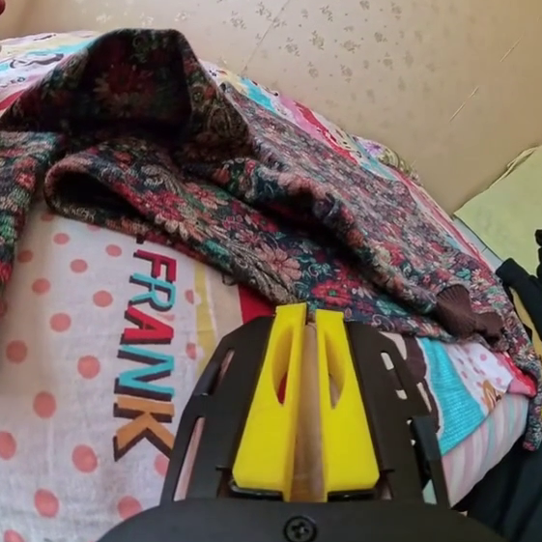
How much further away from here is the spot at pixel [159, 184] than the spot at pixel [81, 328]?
9.3 cm
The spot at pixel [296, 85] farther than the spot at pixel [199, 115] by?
125.9 cm
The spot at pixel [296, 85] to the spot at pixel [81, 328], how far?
182.5 cm
